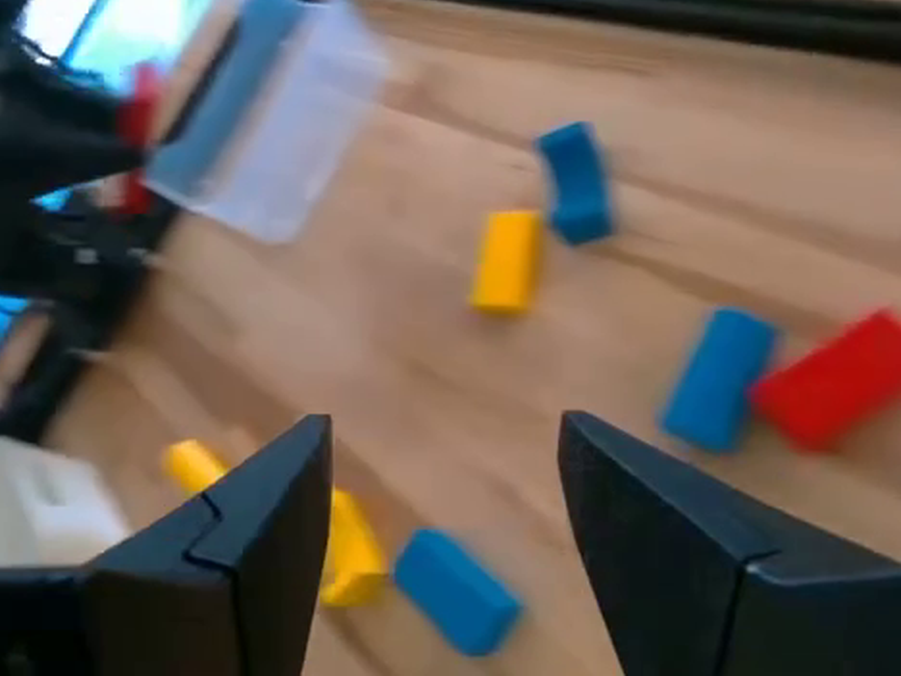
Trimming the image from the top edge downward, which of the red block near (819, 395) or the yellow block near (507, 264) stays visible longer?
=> the red block
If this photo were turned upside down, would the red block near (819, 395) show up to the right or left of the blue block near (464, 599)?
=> left
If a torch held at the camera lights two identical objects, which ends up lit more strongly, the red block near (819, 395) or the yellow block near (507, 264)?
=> the red block
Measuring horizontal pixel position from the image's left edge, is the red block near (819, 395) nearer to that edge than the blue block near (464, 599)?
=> no
